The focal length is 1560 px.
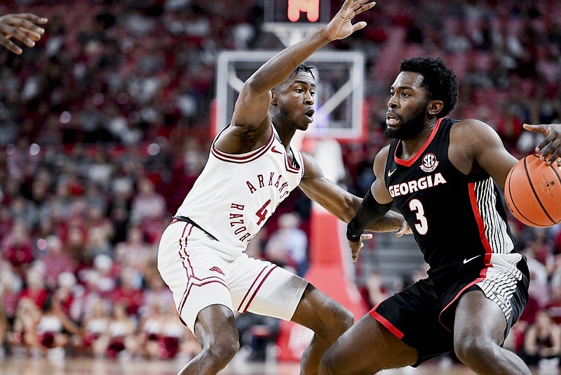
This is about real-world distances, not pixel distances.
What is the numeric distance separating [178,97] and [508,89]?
802 centimetres

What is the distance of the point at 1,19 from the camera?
9.35m

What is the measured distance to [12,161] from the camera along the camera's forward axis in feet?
113

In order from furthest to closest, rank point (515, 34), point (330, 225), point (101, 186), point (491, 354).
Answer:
point (515, 34)
point (101, 186)
point (330, 225)
point (491, 354)

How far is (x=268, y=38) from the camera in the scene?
39500 millimetres

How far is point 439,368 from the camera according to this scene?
22.2m

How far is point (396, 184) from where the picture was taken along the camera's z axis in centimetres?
1022

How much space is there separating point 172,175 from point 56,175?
2.50m

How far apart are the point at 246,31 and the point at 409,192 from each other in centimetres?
3022

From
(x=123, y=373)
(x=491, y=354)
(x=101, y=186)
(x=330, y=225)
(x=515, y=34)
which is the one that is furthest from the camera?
(x=515, y=34)

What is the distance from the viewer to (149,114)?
122ft

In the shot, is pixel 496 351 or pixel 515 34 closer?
pixel 496 351

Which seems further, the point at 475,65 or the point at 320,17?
the point at 475,65

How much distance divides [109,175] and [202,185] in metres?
22.1

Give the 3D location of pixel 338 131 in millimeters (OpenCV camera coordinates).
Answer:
(939, -905, 25266)

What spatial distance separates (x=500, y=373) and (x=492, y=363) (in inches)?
2.7

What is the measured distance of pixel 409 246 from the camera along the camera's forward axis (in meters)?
30.0

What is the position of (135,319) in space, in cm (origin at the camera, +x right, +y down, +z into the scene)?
(-235, 213, 2527)

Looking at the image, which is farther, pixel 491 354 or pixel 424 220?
pixel 424 220

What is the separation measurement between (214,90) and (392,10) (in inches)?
245

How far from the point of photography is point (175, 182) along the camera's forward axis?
106 feet

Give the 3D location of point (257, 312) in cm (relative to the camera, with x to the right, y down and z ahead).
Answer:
(-16, 89, 1109)

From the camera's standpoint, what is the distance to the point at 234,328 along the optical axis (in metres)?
9.69
